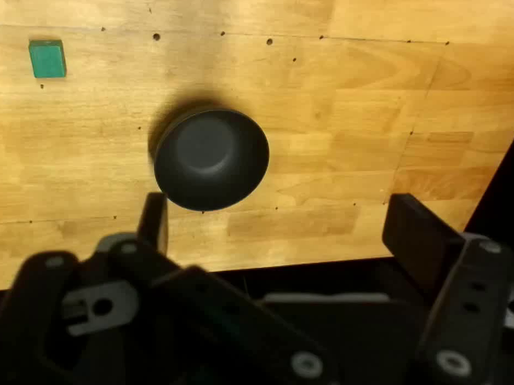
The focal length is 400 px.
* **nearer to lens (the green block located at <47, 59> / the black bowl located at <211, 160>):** the green block
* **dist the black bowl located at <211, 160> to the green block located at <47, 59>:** 23 cm
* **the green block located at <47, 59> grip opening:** 4 cm
